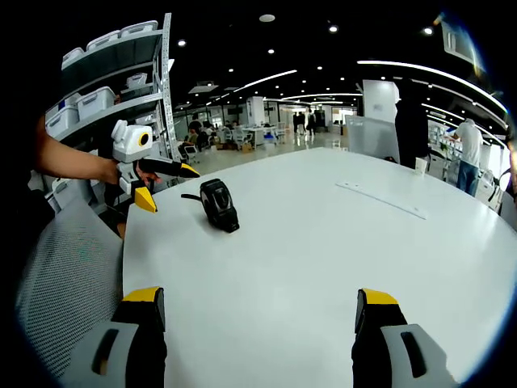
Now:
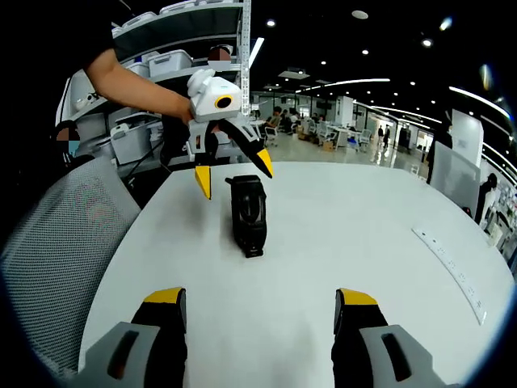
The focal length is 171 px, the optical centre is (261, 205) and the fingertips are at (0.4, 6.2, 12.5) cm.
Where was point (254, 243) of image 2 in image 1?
[231, 221]
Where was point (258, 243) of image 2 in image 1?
[233, 220]
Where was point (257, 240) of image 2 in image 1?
[233, 218]
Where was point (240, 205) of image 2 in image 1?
[216, 198]
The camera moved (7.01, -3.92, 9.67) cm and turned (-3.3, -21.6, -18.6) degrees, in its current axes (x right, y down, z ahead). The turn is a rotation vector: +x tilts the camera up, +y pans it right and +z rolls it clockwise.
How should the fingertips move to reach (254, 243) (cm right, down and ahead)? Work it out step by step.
Same point in image 1: (231, 221)
Lens distortion: small
With the camera's turn undone = (231, 221) rotated by (3.3, 21.6, 18.6) degrees = (293, 211)
Shift in x = 293 − 254 = 39 px
Pixels from centre = 293 − 261 = 32 px
Depth = (focal length × move right − pixels from centre × move ahead) ÷ shift = (171 × 7.01 − 32 × 9.67) ÷ 39 = (1198.71 − 309.44) ÷ 39 = 889.27 ÷ 39 = 22.8 cm
Right of the camera = (x − centre x) × depth ÷ focal length = (254 − 261) × 22.8 ÷ 171 = -0.9 cm
Down from the camera = (y − centre y) × depth ÷ focal length = (243 − 205) × 22.8 ÷ 171 = 5.1 cm
Offset = (right, down, depth) − fingertips = (-0.9, 5.1, 22.8) − (0.4, 6.2, 12.5) = (-1.3, -1.1, 10.3) cm
Is that point where the fingertips would close? no
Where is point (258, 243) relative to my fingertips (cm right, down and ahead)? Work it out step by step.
Same point in image 1: (233, 220)
Lens distortion: small
With the camera's turn undone = (233, 220) rotated by (3.3, 21.6, 18.6) degrees = (295, 211)
Shift in x = 295 − 258 = 37 px
Pixels from centre = 295 − 261 = 34 px
Depth = (focal length × move right − pixels from centre × move ahead) ÷ shift = (171 × 7.01 − 34 × 9.67) ÷ 37 = (1198.71 − 328.78) ÷ 37 = 869.93 ÷ 37 = 23.5 cm
Right of the camera = (x − centre x) × depth ÷ focal length = (258 − 261) × 23.5 ÷ 171 = -0.4 cm
Down from the camera = (y − centre y) × depth ÷ focal length = (243 − 205) × 23.5 ÷ 171 = 5.2 cm
Offset = (right, down, depth) − fingertips = (-0.4, 5.2, 23.5) − (0.4, 6.2, 12.5) = (-0.8, -1.0, 11.0) cm
Is that point where the fingertips would close? no
